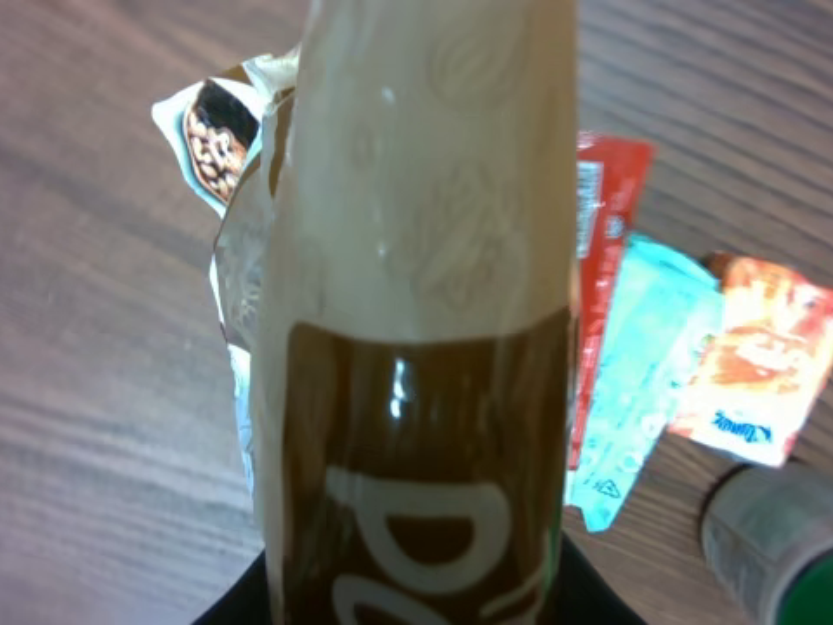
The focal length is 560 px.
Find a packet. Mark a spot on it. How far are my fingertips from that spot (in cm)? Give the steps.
Where the fingertips would meet: at (431, 516), depth ~ 9.5 cm
Packet: at (790, 320), depth ~ 21.3 cm
Ahead = object depth - fingertip depth = 21.3 - 9.5 = 11.8 cm
Right of the fingertips ~ 13.7 cm
Down from the fingertips ~ -3.1 cm
Total distance = sqrt(ahead**2 + right**2 + down**2) = sqrt(11.8**2 + 13.7**2 + (-3.1)**2) = 18.3 cm
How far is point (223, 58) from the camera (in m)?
0.22
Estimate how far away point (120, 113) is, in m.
0.22
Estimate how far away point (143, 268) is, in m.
0.23
